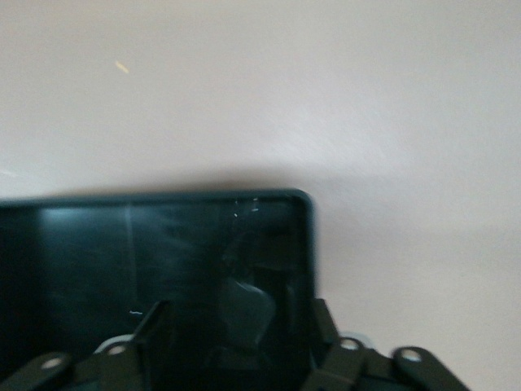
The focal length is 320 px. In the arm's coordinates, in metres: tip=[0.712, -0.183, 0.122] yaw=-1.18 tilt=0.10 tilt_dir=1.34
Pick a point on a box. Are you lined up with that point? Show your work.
Box: at (164, 199)
Where the gripper would land: (257, 263)
Offset right in the image ≈ -0.076 m
Offset up in the image ≈ 0.053 m
Image right, in the arm's axes = (cos(yaw), sin(yaw)) = (cos(-1.18), sin(-1.18)) = (0.381, -0.925)
Image up, in the arm's axes = (-sin(yaw), cos(yaw)) = (0.925, 0.381)
Move = offset right · image right + offset up · image up = -0.076 · (0.381, -0.925) + 0.053 · (0.925, 0.381) = (0.020, 0.090) m
Target = tip + move = (0.712, -0.183) + (0.020, 0.090) = (0.732, -0.093) m
Length of the move = √(0.020² + 0.090²) = 0.092 m
Lined up (within 0.02 m)? 0.092 ≥ 0.02, so no
